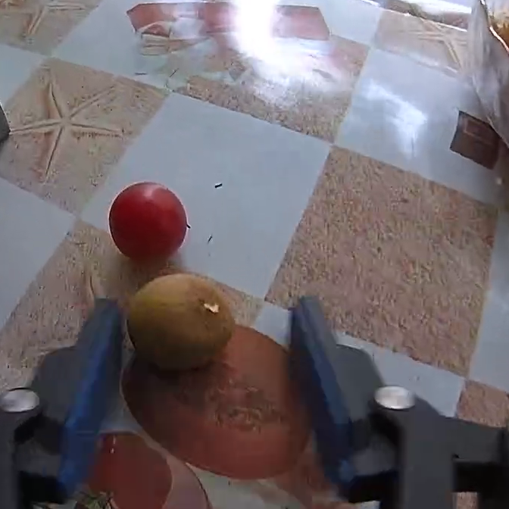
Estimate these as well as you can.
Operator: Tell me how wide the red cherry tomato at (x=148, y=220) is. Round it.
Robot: 0.02 m.
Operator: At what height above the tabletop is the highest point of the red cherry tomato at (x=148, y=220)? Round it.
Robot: 0.02 m.
